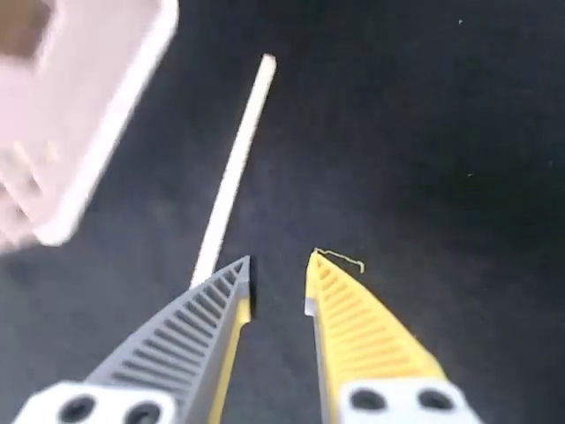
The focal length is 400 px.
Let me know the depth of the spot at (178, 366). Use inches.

about 3.3 in

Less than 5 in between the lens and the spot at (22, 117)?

no

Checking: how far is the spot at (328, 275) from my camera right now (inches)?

about 4.8 in

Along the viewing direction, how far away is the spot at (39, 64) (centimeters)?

about 20.4 cm

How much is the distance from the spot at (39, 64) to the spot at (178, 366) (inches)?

about 7.4 in

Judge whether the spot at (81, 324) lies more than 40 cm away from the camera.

no

